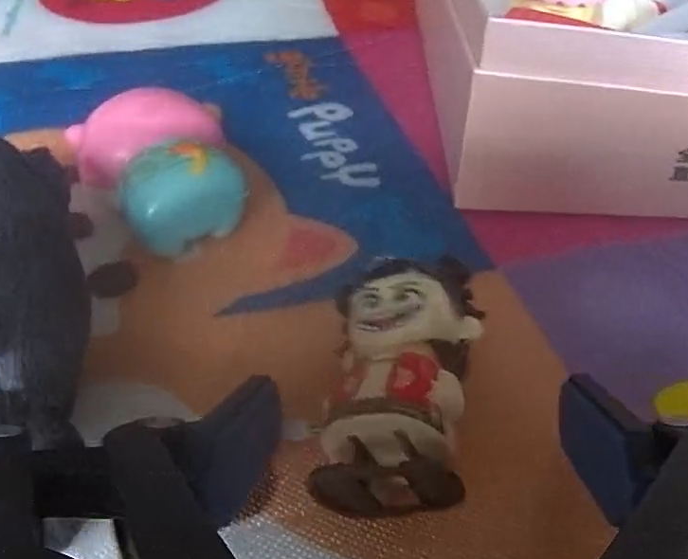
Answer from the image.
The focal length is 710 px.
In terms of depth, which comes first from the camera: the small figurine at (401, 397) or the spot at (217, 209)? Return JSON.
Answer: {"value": "small figurine at (401, 397)"}
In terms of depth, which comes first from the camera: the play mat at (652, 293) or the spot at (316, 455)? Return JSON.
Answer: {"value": "spot at (316, 455)"}
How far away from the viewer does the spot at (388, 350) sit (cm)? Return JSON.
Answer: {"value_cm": 15.4}
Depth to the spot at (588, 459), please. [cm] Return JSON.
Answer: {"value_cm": 11.9}
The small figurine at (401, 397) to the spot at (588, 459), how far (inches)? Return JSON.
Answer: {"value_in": 1.6}
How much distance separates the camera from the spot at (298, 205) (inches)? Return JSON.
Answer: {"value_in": 9.4}
